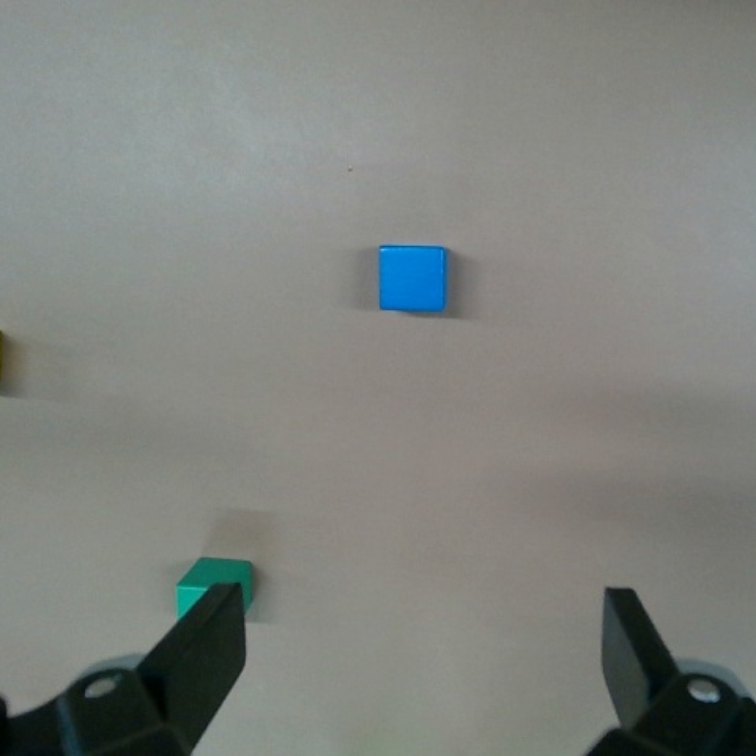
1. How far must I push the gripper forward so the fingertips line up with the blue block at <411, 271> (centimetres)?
It's 31.5 cm.
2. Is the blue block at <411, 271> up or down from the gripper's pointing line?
You'd move up.
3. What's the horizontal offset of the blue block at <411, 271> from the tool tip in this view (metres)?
Estimate: 0.031 m to the left.
